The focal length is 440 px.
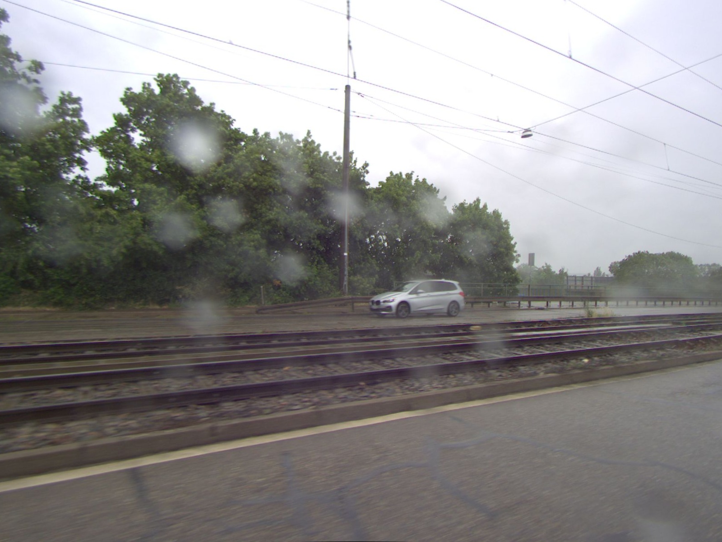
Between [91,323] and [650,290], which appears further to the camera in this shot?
[650,290]

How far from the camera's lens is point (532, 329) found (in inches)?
480

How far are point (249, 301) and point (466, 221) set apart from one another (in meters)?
16.9

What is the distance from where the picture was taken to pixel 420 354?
8222mm

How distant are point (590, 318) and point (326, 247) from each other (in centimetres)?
1970

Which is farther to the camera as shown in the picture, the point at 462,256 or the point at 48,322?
the point at 462,256

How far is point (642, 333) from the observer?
476 inches

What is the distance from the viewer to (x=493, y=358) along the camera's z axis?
8.55 m

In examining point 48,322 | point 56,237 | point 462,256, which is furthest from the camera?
point 462,256

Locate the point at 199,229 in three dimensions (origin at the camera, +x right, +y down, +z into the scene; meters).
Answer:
(-7.43, -1.81, 20.38)

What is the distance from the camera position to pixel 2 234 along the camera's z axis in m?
18.1

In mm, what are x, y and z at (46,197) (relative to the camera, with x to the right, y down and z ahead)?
(-13602, -3073, 19213)

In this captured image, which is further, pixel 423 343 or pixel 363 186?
pixel 363 186

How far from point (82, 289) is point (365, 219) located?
1616 centimetres

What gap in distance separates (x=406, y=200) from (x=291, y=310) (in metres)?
14.0

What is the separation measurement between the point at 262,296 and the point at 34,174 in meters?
10.9

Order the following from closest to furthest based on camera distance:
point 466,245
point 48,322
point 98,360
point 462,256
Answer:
point 98,360
point 48,322
point 462,256
point 466,245

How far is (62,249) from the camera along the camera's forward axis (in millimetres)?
17039

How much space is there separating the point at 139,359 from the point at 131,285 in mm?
14051

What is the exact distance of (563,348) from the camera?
31.4 feet

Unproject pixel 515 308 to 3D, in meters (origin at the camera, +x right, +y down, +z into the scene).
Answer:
(9.04, 2.12, 26.00)

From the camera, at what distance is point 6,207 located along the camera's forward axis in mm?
17879

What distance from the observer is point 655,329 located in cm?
1261
